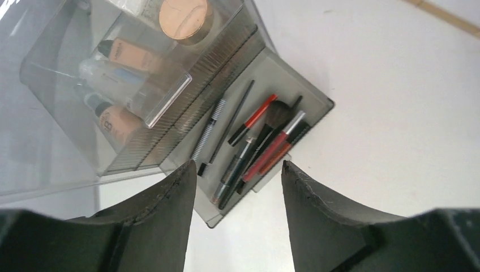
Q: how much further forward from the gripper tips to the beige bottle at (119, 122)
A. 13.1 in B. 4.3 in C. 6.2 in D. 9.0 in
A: B
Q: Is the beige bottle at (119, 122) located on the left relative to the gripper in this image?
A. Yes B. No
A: A
